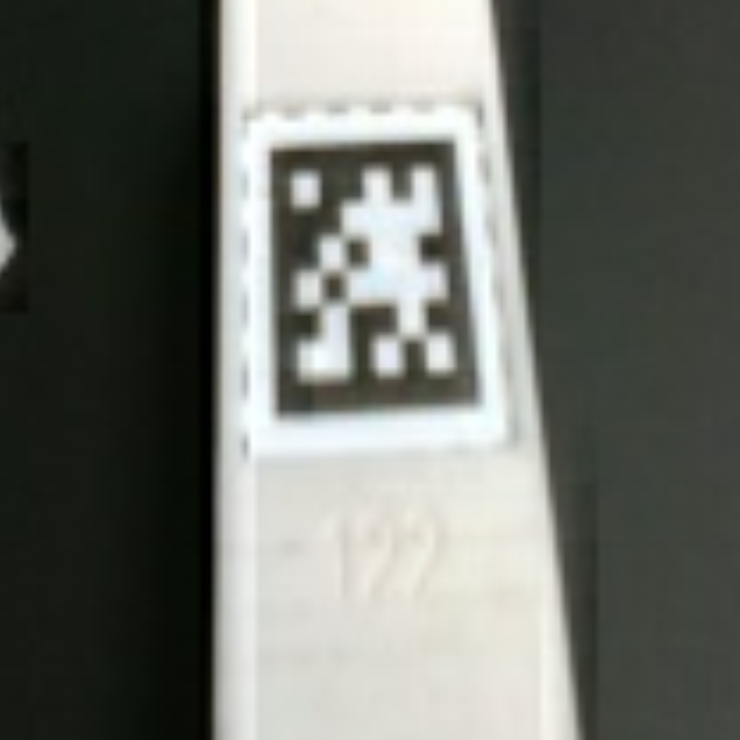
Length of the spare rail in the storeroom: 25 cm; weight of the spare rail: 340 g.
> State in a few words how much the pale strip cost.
Can't tell from the photo
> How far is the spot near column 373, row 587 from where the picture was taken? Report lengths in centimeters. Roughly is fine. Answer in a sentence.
Along the camera's viewing axis, the spot near column 373, row 587 is 10 cm out.
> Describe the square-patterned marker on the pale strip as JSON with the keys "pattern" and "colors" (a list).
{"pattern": "blocky grid of squares", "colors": ["black", "white"]}
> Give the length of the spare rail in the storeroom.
The spare rail in the storeroom is 25 cm long.
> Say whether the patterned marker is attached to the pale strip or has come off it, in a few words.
Attached to the strip
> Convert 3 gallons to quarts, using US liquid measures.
3 US gallons is equal to 12 US liquid quarts.
